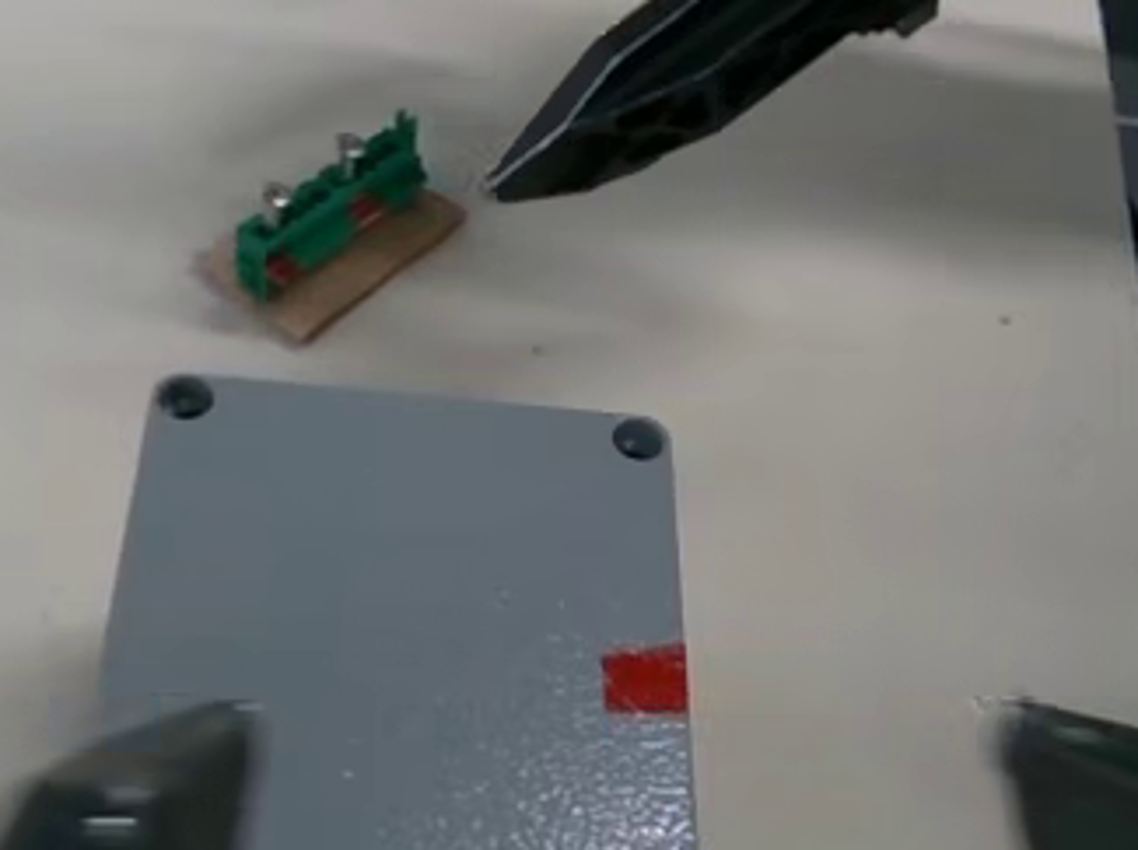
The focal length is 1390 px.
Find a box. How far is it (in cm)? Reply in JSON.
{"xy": [432, 585], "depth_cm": 17.5}
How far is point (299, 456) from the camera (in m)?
0.182
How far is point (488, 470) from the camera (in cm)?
18.5
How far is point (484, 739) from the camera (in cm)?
16.6
